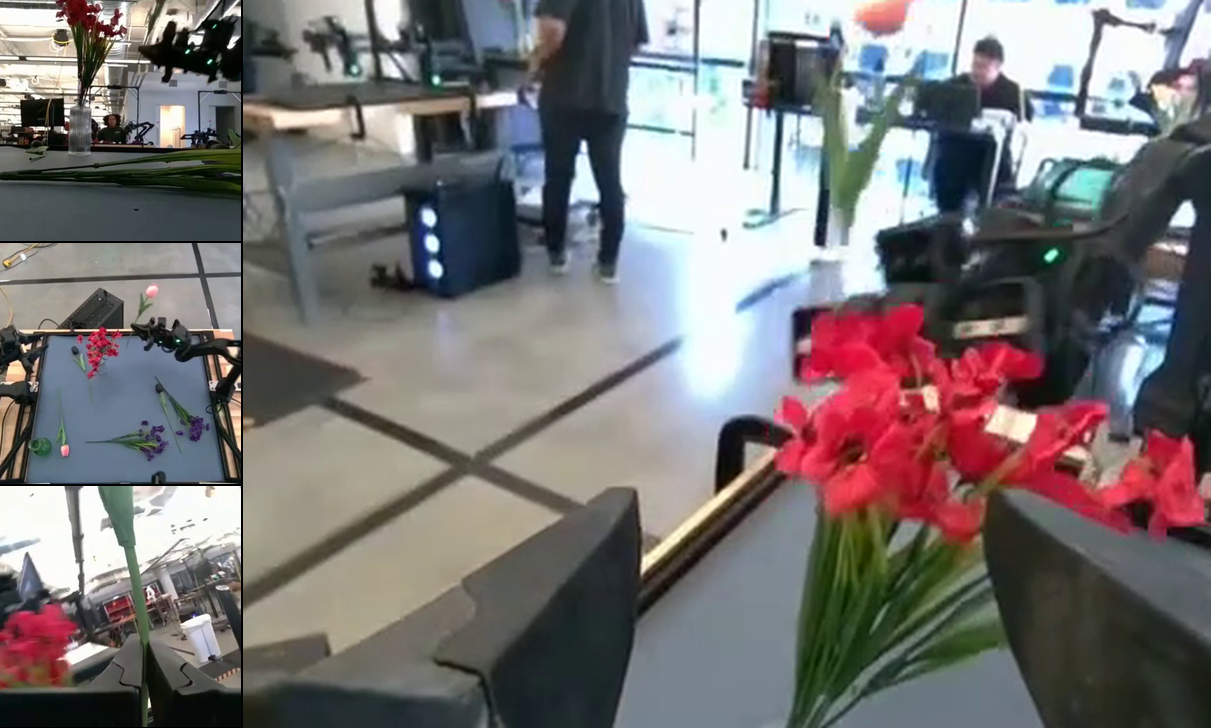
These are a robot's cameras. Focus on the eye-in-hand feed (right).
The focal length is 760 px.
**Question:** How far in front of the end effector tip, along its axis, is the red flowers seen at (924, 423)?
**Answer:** About 15.9 centimetres.

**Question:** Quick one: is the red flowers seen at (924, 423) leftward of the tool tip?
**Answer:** No.

